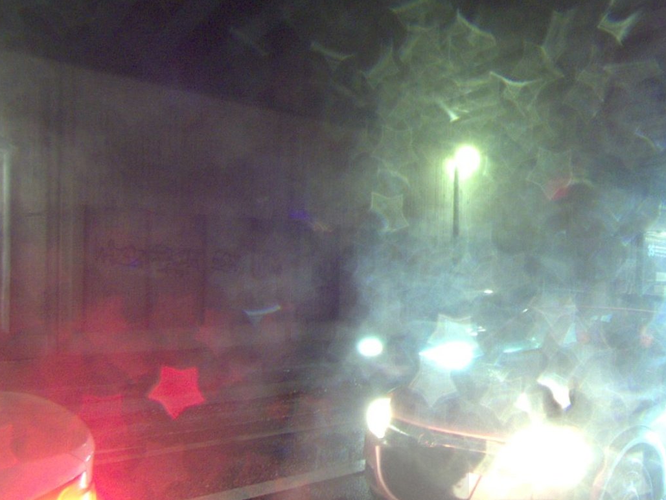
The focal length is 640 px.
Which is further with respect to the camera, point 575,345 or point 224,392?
point 224,392

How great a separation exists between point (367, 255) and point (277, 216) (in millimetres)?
2509

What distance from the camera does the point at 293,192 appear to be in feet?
44.1

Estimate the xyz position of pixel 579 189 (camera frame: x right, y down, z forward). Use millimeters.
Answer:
(7937, -1888, 20292)

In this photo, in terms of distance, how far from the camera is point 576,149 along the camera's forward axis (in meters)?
19.1

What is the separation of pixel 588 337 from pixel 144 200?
8.44 metres

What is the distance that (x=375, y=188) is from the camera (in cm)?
1482

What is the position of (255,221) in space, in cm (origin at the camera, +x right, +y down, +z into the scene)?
(-149, -53, 1278)

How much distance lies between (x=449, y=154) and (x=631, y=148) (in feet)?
20.8

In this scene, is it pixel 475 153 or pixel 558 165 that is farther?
pixel 558 165

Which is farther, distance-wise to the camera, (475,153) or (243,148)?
(475,153)

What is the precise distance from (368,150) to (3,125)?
7342 mm

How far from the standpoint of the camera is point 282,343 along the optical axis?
504 inches

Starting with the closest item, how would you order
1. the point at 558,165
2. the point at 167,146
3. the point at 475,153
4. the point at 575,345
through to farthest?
the point at 575,345
the point at 167,146
the point at 475,153
the point at 558,165

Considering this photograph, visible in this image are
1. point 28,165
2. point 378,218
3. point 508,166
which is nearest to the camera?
point 28,165

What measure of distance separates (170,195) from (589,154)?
42.2 feet

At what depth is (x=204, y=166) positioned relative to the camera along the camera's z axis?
1220 centimetres

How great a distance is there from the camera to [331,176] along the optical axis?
14.0 metres

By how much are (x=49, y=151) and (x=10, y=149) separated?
609mm

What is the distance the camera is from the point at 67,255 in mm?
10732

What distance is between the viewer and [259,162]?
511 inches

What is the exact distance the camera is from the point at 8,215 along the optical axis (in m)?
10.1

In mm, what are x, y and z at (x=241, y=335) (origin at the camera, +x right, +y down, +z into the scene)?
(-1746, 1607, 12603)
